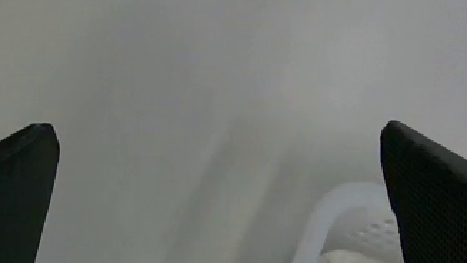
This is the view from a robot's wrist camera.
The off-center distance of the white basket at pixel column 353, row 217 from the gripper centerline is 8.6 cm to the right.
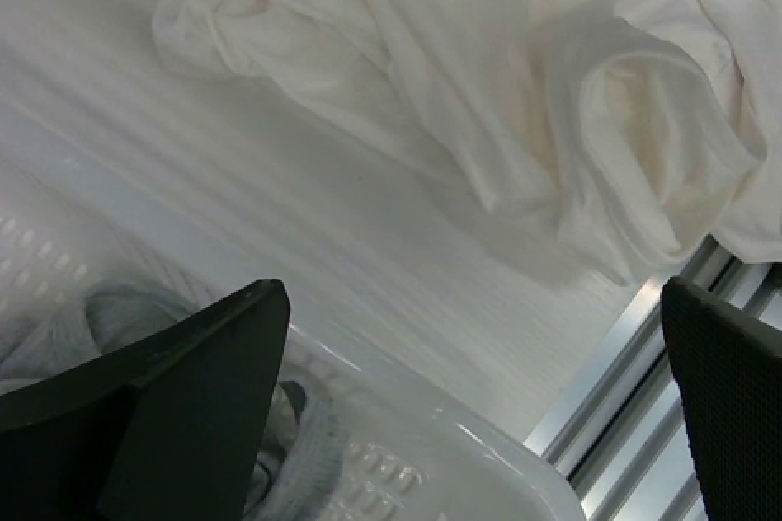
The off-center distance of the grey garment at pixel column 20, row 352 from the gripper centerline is 17.9 cm to the left.
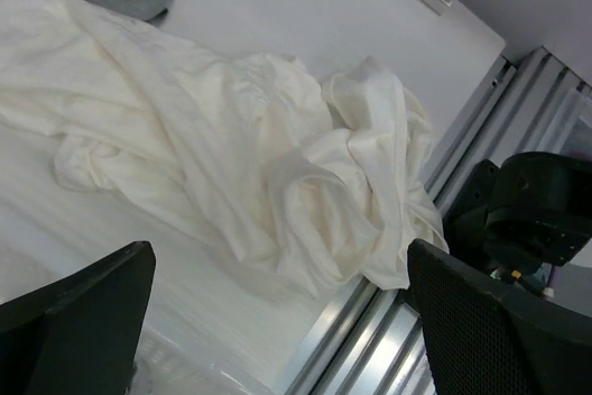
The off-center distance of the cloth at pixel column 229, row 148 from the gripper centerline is 4.0 cm to the left.
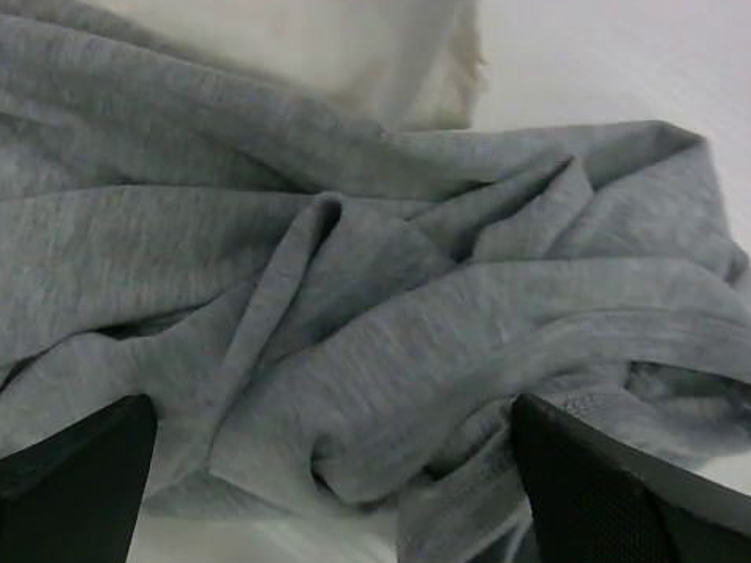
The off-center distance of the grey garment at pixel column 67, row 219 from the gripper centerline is 6.3 cm to the left.
